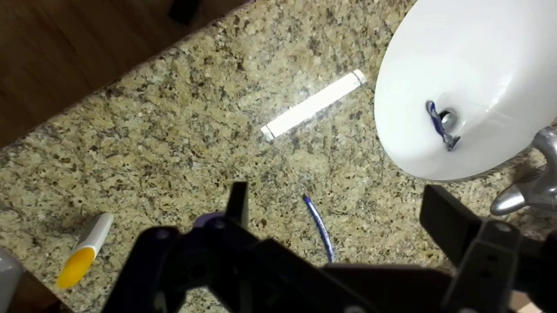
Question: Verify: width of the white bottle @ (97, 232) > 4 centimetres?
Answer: no

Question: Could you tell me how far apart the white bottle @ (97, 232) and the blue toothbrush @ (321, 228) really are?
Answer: approx. 32 centimetres

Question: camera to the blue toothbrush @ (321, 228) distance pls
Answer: approx. 52 centimetres

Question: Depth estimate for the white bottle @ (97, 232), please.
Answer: approx. 38 centimetres

